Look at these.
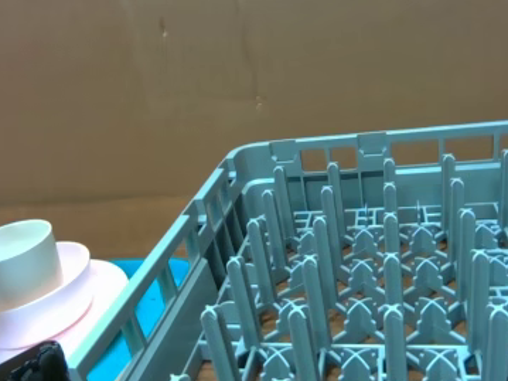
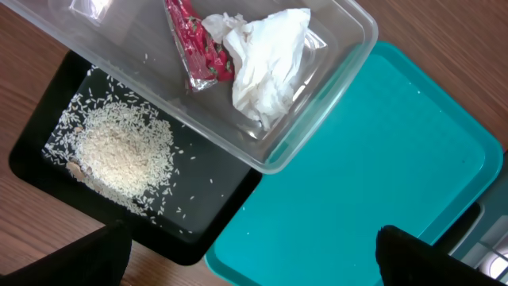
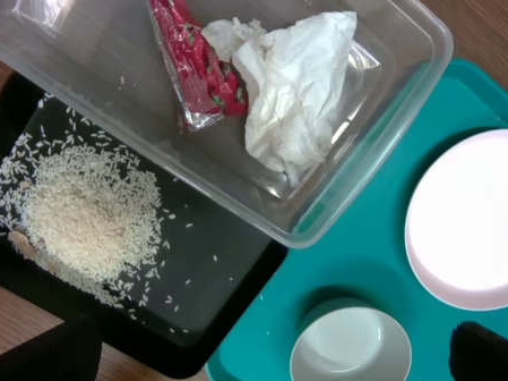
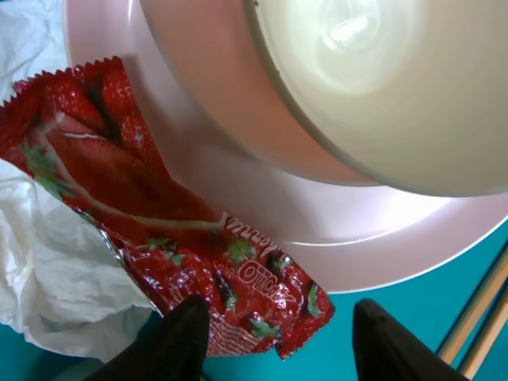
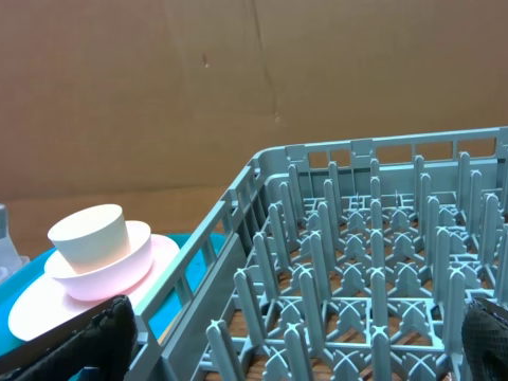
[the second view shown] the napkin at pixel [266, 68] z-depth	30 cm.
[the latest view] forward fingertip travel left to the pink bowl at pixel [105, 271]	22 cm.
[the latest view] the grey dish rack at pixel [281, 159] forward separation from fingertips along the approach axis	39 cm.
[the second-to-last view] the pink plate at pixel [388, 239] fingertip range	8 cm.
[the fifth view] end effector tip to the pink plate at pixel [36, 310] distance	41 cm.
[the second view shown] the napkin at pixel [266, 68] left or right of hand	Right.
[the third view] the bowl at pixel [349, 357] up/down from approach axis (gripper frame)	26 cm down.
